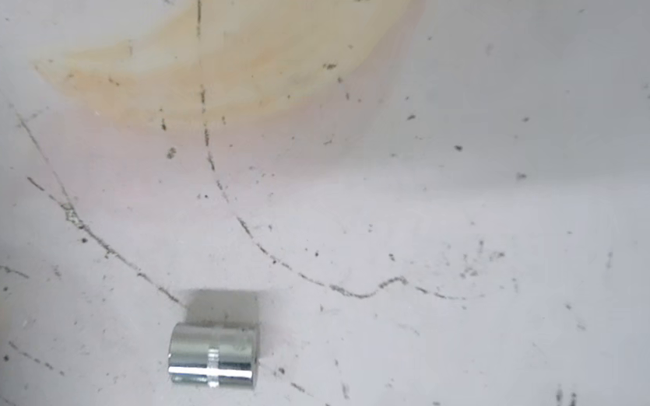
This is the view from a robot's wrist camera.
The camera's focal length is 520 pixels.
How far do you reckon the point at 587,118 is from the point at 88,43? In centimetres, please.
14.5 cm
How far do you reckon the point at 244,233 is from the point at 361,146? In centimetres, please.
4.3 cm
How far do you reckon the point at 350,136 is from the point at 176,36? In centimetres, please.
5.8 cm
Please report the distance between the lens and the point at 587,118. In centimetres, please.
15.9 cm
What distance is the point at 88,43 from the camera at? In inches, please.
5.9 in
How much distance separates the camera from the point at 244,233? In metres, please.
0.161 m
